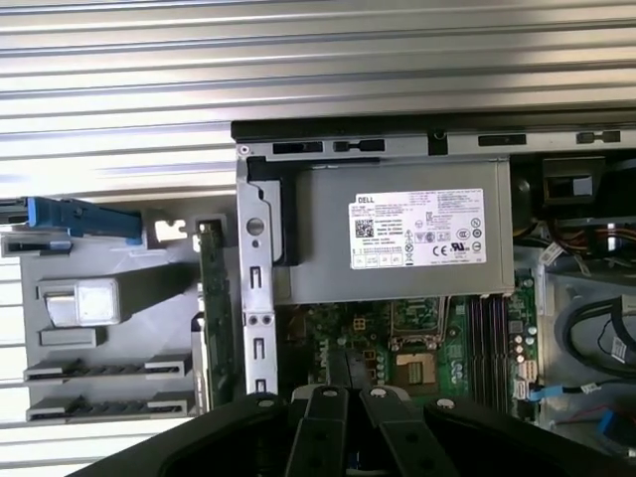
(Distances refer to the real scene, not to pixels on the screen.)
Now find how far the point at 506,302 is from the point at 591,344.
0.105 meters
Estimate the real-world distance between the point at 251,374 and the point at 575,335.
0.340 meters
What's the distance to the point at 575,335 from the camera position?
0.384 meters
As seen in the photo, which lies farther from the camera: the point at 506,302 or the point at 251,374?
the point at 506,302
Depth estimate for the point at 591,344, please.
0.383 meters
